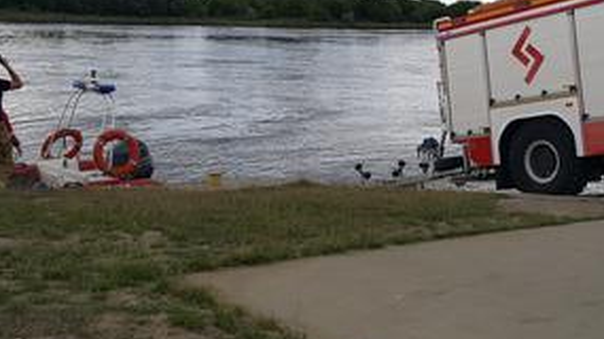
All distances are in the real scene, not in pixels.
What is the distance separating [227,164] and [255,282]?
681 inches

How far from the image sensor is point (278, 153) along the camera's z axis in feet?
84.2

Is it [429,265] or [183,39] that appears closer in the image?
[429,265]

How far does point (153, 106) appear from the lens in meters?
36.3

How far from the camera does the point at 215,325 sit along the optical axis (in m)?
5.57

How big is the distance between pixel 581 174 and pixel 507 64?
67.0 inches

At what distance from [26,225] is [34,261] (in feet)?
5.85

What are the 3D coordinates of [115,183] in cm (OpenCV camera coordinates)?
(-244, 17, 1491)

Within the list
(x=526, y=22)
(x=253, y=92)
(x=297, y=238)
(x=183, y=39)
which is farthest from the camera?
(x=183, y=39)

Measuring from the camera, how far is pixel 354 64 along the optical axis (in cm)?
5945

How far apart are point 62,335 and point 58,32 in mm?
76486

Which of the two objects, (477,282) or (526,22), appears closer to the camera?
(477,282)

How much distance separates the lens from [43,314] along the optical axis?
226 inches

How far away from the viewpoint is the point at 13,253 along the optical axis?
7.64 metres

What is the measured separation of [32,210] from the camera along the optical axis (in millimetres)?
9872

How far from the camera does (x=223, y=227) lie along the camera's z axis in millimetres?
8659

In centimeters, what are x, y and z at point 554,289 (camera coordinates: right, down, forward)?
(141, 67, 622)

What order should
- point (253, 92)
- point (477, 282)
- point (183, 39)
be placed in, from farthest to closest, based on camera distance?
point (183, 39) > point (253, 92) > point (477, 282)

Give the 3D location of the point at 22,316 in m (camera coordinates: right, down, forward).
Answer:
(-1.38, 0.72, 5.69)

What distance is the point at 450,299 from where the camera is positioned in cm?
610

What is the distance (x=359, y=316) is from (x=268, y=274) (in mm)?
1213

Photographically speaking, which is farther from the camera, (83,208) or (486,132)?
(486,132)

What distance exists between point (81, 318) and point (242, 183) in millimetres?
11799
